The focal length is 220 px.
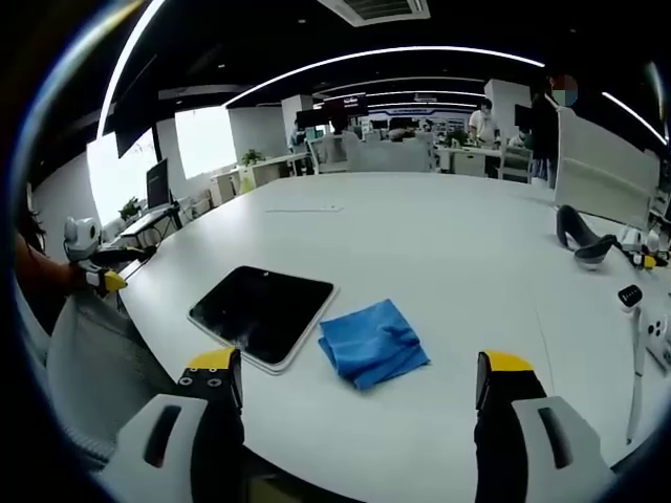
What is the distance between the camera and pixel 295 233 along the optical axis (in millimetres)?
544

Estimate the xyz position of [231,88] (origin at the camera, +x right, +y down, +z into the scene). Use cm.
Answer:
(-282.4, -406.3, 366.9)

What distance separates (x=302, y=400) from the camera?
7.32 inches

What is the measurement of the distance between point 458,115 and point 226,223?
694.2 centimetres

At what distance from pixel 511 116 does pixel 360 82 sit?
4.104 m

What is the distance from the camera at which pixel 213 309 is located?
0.311m

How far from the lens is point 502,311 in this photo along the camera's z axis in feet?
0.801

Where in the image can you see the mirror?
[262,311]

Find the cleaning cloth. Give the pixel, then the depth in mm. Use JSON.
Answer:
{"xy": [373, 342], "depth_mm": 219}

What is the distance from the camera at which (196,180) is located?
13.388ft

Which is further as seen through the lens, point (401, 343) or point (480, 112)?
point (480, 112)

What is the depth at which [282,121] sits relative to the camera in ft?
18.732

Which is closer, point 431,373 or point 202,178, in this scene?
point 431,373

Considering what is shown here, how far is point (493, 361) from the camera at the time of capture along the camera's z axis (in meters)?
0.082

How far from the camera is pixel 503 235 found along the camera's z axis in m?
0.422

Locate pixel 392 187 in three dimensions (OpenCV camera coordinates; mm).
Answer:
(185, -277, 856)

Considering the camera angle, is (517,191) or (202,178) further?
(202,178)

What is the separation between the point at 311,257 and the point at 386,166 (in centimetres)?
96.6

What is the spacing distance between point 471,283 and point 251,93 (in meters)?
6.405
